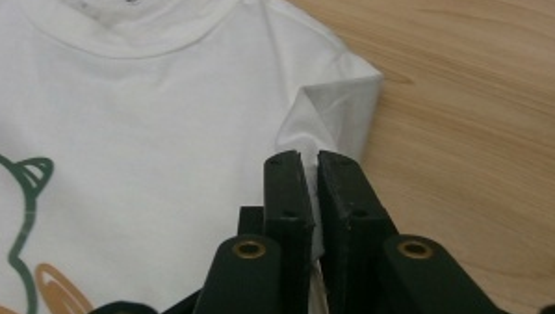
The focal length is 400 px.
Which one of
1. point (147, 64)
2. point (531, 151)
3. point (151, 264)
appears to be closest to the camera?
point (151, 264)

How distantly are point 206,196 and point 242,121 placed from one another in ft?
0.117

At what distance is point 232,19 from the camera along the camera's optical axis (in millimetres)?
196

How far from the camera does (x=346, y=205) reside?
8.0 centimetres

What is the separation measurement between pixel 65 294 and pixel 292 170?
0.340 feet

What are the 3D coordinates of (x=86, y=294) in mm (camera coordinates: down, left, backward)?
(50, 69, -144)

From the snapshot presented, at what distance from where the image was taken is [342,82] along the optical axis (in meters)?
0.176

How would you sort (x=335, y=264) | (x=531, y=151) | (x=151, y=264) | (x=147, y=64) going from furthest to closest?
(x=147, y=64) > (x=531, y=151) > (x=151, y=264) > (x=335, y=264)

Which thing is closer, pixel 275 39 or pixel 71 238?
pixel 71 238

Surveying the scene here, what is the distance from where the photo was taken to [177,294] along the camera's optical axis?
13.0cm

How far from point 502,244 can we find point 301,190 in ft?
0.346

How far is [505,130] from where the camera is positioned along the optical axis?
174 mm

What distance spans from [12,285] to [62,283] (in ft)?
0.061

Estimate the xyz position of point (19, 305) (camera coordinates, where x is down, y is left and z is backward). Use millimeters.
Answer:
(53, 93, -142)

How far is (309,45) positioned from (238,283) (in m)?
0.143

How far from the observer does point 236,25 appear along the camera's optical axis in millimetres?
194

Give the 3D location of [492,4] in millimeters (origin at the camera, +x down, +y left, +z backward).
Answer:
(-78, -110, -207)

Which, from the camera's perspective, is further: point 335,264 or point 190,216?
point 190,216

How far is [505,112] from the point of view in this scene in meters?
0.178

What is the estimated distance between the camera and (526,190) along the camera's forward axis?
6.36 inches

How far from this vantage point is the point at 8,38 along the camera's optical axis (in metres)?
0.200
